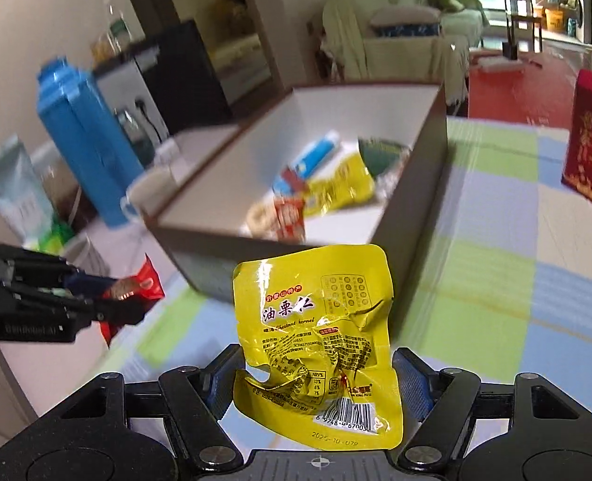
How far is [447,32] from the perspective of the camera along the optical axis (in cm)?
229.0

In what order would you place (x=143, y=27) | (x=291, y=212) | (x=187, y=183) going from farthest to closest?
(x=143, y=27) > (x=291, y=212) > (x=187, y=183)

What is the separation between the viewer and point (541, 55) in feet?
3.171

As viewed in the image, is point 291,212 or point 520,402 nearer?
point 520,402

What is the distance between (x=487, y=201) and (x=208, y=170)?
1.142 ft

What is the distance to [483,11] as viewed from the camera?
3119mm

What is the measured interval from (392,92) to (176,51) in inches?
33.51

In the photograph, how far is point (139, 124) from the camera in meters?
0.754

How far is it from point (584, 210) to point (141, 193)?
65.6 cm

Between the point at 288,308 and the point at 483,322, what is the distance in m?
0.227

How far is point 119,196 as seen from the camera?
60.1 centimetres

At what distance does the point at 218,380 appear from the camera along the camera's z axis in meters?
0.104

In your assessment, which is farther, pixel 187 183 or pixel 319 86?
pixel 319 86

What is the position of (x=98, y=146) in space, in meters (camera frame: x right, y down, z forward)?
(-0.348, -0.171, 0.534)

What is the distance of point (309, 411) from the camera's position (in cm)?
12.2

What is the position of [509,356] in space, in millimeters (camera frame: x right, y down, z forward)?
(184, 97, 251)

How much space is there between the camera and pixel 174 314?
0.410 meters

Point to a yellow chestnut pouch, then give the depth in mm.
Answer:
(320, 344), 133 mm
